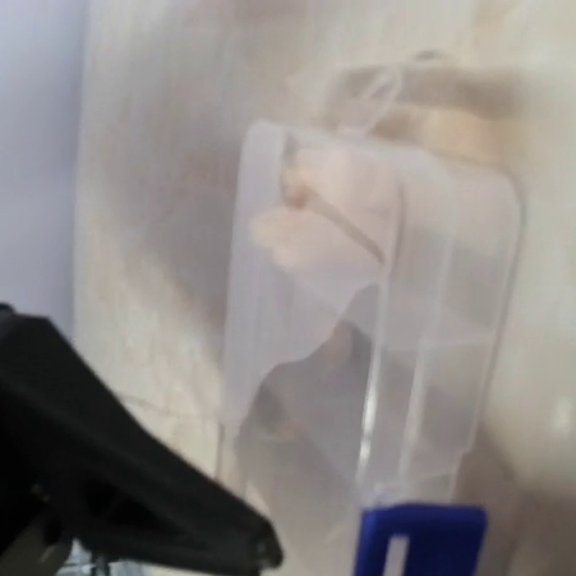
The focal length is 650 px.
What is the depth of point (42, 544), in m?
0.159
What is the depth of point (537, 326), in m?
0.094
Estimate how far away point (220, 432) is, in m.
0.226
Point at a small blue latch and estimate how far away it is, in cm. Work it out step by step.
Location: (419, 549)
Opposite edges: (356, 558), (477, 558)
Apparent size = 477 - 356 = 121 px
Real size ≈ 1.9 cm
Depth = focal length * real size / apparent size = 650 * 1.9 / 121 = 10.2 cm
